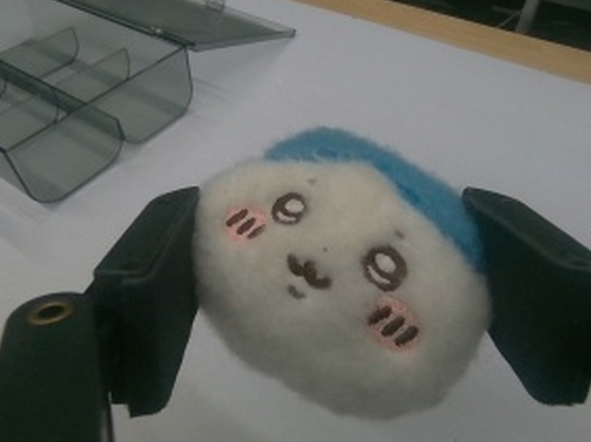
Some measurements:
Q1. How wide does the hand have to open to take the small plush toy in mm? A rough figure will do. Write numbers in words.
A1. fifty-six millimetres

